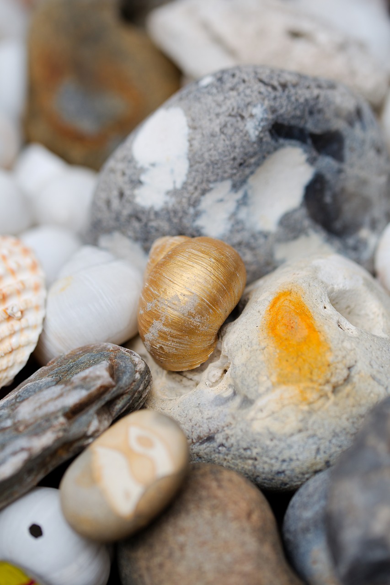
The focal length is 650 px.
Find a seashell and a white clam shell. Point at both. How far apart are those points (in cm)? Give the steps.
Seashell: pixel (189, 301), depth: about 9.0 cm
White clam shell: pixel (90, 303), depth: about 10.1 cm
Difference across the image: about 1.6 cm
Depth difference = 10.1 - 9.0 = 1.1 cm
Straight-line distance = sqrt(difference across the image^2 + depth difference^2) = sqrt(1.6^2 + 1.1^2) = 1.9 cm
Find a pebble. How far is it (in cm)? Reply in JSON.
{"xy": [125, 476], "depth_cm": 7.6}
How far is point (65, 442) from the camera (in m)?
0.083
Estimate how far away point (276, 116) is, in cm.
10.2
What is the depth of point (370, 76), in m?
0.129
